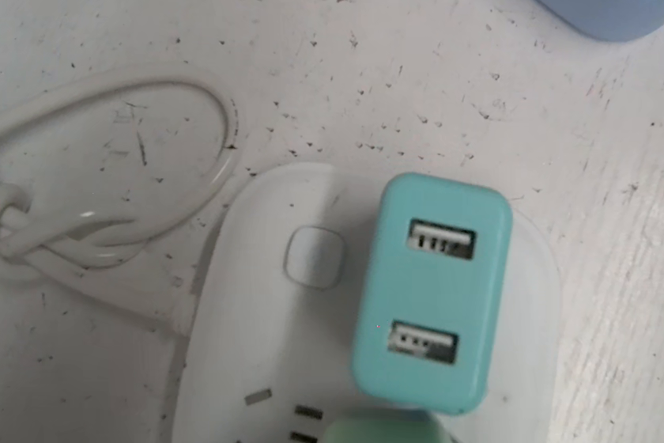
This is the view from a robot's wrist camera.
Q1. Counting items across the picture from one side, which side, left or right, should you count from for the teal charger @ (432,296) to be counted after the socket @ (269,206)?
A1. left

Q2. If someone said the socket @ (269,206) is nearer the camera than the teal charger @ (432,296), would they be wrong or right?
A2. wrong

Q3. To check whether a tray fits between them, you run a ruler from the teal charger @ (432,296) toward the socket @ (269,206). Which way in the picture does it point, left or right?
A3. left

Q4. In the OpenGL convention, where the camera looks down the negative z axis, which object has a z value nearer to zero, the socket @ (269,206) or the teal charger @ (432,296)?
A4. the teal charger

